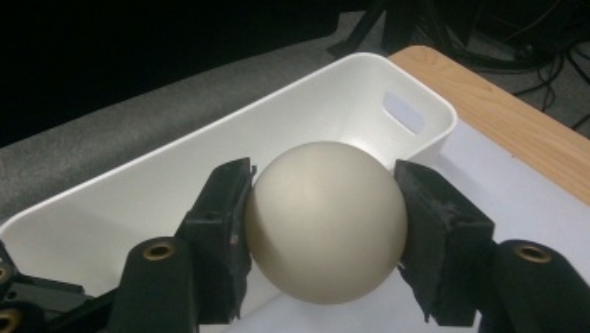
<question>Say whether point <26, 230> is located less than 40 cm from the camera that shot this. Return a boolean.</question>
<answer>true</answer>
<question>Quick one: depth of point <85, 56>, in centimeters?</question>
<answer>about 106.5 cm</answer>
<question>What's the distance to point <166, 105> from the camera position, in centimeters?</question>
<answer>about 137.5 cm</answer>
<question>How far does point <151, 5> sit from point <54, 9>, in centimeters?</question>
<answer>about 24.7 cm</answer>
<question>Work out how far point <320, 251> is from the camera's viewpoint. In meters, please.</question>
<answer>about 0.079 m</answer>
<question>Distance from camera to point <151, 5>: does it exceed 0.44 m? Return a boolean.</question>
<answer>true</answer>
